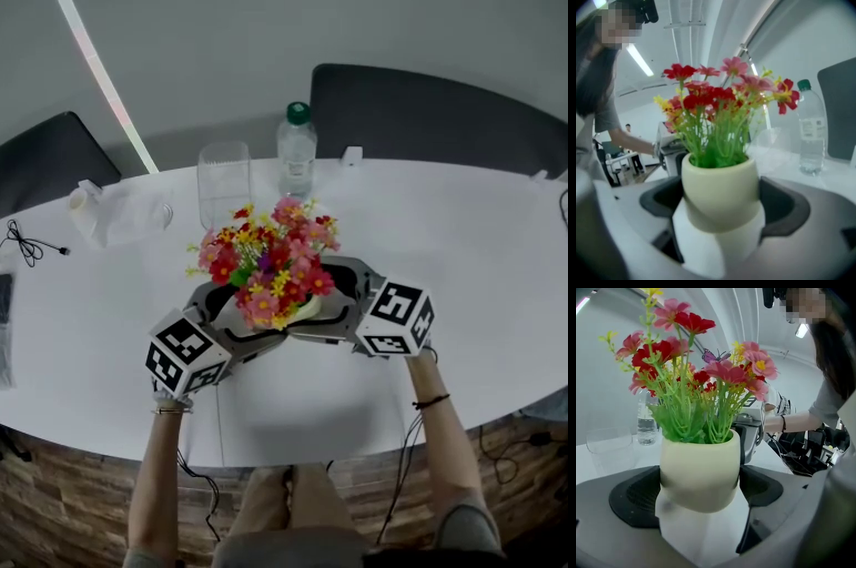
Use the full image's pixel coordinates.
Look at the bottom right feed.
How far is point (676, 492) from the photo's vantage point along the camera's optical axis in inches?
2.79

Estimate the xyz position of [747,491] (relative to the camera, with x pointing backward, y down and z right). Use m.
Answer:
(-0.084, 0.076, 0.041)

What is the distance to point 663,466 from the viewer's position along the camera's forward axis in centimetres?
7.6

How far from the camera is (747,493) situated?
8.3 cm

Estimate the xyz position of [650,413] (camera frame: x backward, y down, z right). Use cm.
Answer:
(-19.1, -4.3, -18.9)

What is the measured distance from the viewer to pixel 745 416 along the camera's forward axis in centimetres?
18.3

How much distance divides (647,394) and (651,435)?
0.130 m

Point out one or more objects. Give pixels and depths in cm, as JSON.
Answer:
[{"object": "pot", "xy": [699, 471], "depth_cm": 7.1}]

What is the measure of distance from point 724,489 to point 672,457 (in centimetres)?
6.7

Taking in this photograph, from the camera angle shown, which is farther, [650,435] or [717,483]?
[650,435]

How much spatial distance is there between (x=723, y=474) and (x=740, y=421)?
0.133m

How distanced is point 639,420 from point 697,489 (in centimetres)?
24.8

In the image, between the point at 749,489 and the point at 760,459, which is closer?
the point at 749,489

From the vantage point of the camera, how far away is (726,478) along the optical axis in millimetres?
81

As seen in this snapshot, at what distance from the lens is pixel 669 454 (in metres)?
0.073

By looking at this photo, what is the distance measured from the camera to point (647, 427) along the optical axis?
195mm

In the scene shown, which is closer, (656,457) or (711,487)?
(711,487)

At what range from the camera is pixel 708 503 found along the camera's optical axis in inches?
2.91
